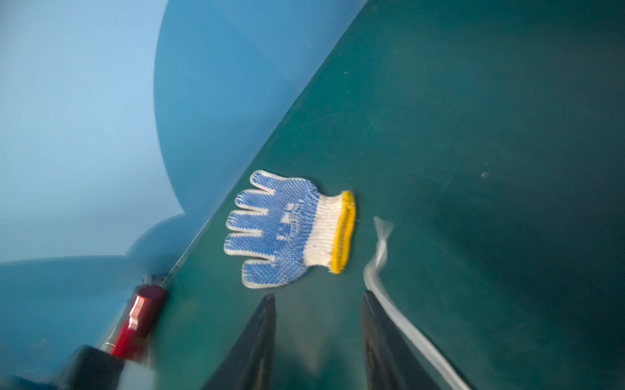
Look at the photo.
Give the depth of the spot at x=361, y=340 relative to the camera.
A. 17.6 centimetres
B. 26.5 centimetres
A
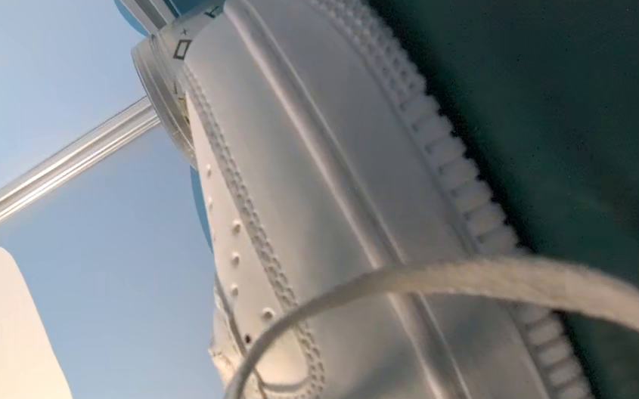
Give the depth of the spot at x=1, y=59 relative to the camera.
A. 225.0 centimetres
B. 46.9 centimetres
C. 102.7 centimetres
B
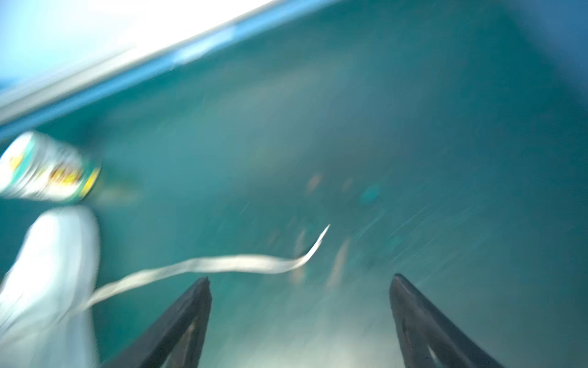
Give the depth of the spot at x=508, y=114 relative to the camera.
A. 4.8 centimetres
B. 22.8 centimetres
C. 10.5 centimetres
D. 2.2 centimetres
B
